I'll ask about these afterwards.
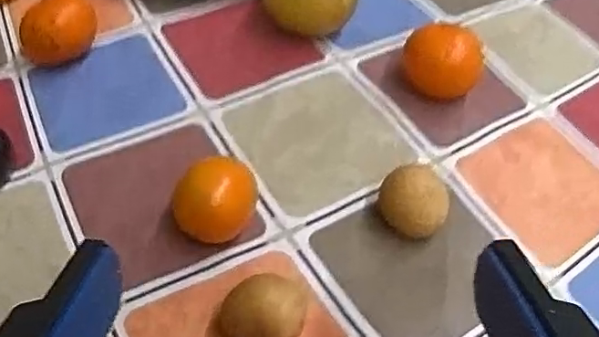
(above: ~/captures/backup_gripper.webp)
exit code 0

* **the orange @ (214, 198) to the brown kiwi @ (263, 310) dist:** 1.8 inches
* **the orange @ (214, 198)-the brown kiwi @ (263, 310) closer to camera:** the brown kiwi
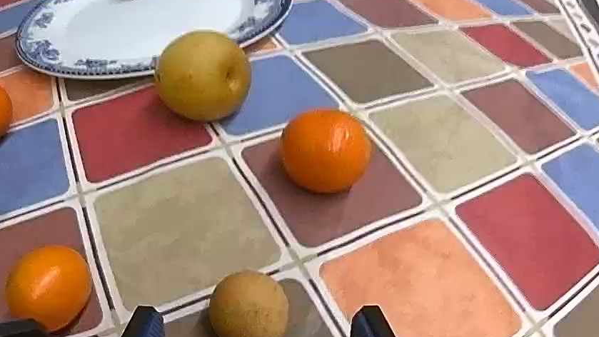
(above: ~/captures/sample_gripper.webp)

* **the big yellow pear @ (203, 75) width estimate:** 1.9 inches
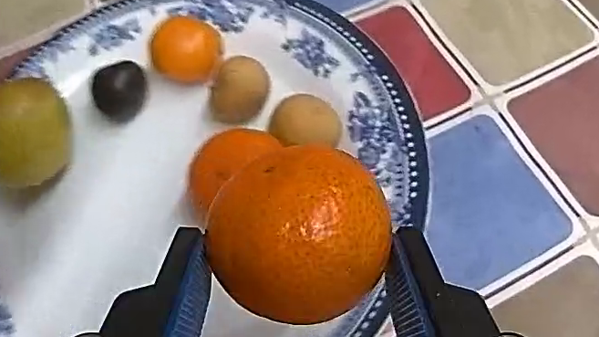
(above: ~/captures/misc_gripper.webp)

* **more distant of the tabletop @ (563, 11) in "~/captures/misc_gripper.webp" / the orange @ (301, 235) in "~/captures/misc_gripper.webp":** the tabletop
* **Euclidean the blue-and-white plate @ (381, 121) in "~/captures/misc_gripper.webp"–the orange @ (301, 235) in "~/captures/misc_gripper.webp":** 4.9 inches
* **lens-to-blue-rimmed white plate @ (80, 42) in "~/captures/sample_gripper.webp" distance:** 11.5 inches
